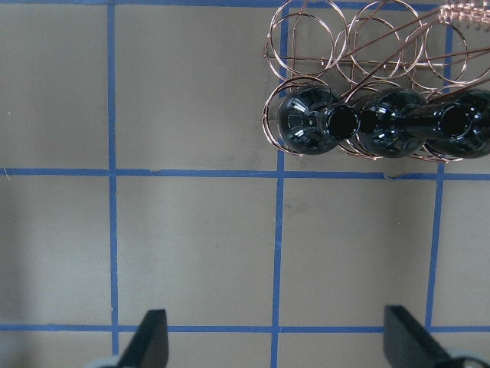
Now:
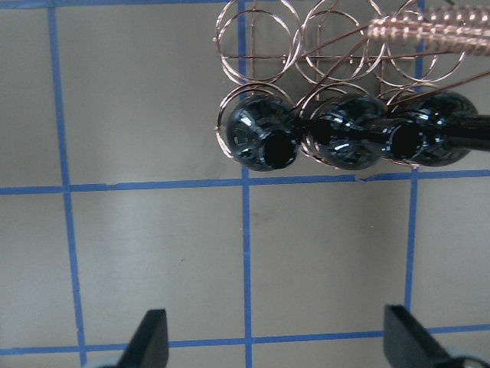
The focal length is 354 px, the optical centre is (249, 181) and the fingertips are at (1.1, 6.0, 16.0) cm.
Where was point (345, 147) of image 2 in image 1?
[388, 135]
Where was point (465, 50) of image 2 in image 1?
out of view
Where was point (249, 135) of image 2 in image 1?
[305, 118]
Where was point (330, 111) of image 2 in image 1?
[373, 103]
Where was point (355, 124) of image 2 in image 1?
[400, 113]
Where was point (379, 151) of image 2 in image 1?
[426, 133]
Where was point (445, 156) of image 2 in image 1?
[478, 149]
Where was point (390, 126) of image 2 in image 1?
[439, 109]
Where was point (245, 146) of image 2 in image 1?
[299, 129]
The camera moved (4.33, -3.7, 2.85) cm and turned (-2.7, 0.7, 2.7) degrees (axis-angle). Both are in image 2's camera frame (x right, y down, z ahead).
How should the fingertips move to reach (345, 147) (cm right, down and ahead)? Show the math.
Match in image 1: (388, 135)
Lens distortion: small
Corrected for the turn = (388, 135) rotated by (2.7, -0.7, -2.7) degrees = (381, 112)
Parallax in x = 381 - 345 = 36 px
Pixels from centre = 381 - 249 = 132 px
Depth = (focal length · move right - pixels from centre · move ahead) / parallax = (354 · 4.33 - 132 · 2.85) / 36 = (1532.82 - 376.2) / 36 = 1156.62 / 36 = 32.1 cm
Right of the camera = (x - centre x) · depth / focal length = (345 - 249) · 32.1 / 354 = 8.7 cm
Down from the camera = (y - centre y) · depth / focal length = (147 - 181) · 32.1 / 354 = -3.1 cm
From the fingertips = (right, down, depth) - fingertips = (8.7, -3.1, 32.1) - (1.1, 6.0, 16.0) = (7.6, -9.1, 16.1) cm
Between the fingers? no
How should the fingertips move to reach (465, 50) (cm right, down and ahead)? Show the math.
Match in image 1: out of view, so can't triangulate
Estimated depth ≈ 16.6 cm
Right of the camera = (x - centre x) · depth / focal length = (465 - 249) · 16.6 / 354 = 10.1 cm
Down from the camera = (y - centre y) · depth / focal length = (50 - 181) · 16.6 / 354 = -6.1 cm
From the fingertips = (right, down, depth) - fingertips = (10.1, -6.1, 16.6) - (1.1, 6.0, 16.0) = (9.0, -12.1, 0.6) cm
Between the fingers? no
